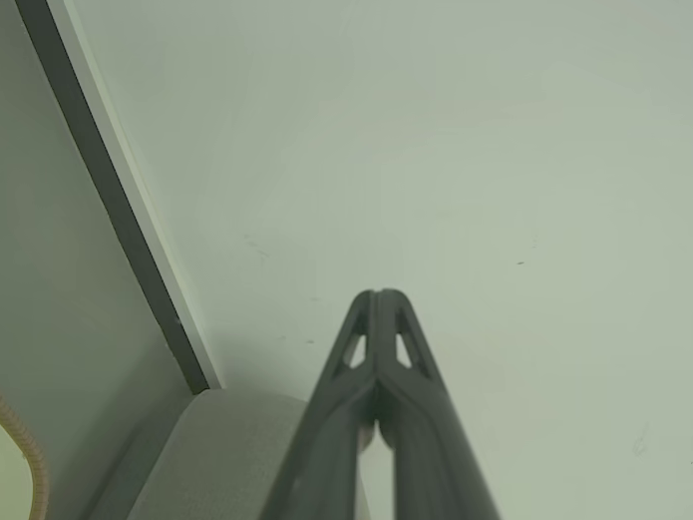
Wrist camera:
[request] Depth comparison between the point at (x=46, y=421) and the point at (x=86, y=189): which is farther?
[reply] The point at (x=86, y=189).
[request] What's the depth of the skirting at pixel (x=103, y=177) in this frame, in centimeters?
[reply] 67.6 cm.
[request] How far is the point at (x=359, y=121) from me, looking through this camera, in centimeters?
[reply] 60.4 cm.
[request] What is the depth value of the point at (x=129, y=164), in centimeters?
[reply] 65.6 cm.
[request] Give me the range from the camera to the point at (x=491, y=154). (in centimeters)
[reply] 60.9 cm.
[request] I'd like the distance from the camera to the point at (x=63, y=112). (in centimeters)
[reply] 63.8 cm.
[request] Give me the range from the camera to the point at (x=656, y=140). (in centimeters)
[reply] 57.4 cm.
